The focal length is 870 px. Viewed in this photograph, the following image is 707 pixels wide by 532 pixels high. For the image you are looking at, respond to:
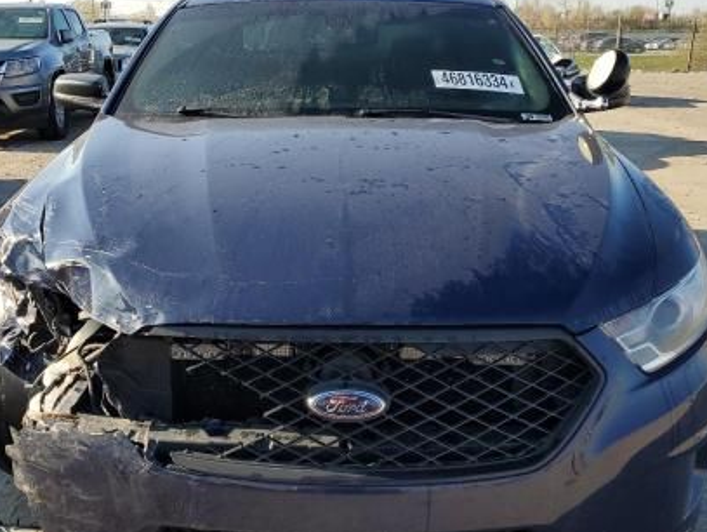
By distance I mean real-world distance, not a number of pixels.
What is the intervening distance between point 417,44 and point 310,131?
865mm

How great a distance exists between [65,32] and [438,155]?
11.0 m

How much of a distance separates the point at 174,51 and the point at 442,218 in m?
1.82

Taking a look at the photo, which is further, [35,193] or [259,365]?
[35,193]

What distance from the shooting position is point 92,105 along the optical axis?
3.75 meters

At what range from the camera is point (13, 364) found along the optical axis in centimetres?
211

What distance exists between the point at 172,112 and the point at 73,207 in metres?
0.98

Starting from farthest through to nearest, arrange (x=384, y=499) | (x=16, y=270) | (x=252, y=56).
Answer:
(x=252, y=56), (x=16, y=270), (x=384, y=499)

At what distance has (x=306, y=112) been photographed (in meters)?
3.10

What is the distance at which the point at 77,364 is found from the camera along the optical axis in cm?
194

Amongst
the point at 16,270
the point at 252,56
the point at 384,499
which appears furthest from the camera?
the point at 252,56

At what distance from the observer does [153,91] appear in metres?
3.30

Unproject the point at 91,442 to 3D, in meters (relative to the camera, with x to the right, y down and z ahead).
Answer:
(-0.56, 0.38, 1.83)

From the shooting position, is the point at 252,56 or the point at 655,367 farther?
the point at 252,56

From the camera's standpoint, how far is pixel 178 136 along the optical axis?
2.81 metres

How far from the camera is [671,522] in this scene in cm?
202

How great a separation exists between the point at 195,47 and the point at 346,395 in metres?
2.15

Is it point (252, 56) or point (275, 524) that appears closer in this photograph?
point (275, 524)

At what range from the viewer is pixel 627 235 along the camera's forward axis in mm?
2168

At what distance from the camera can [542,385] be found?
6.19 feet

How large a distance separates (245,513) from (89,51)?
41.0 feet

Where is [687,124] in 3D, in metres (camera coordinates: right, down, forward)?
(5.46, -2.32, 14.49)

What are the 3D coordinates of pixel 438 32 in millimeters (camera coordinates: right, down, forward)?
(343, -947, 3553)
